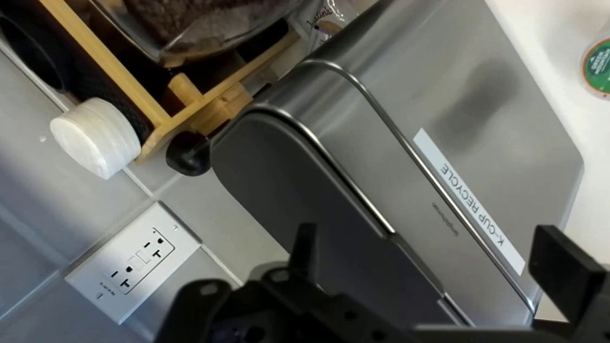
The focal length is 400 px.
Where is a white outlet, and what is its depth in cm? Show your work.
Position in the image: (123, 272)
Endpoints: (111, 239), (157, 287)
Size in pixels = sqrt((157 - 111)^2 + (287 - 239)^2) = 66 px
Physical size ≈ 6.8 cm
Depth = focal length * physical size / size in pixels = 400 * 6.8 / 66 = 41.2 cm
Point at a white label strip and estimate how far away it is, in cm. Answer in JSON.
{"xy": [496, 238], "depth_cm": 25.8}
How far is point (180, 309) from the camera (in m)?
0.10
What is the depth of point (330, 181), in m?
0.20
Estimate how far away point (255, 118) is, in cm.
20.1
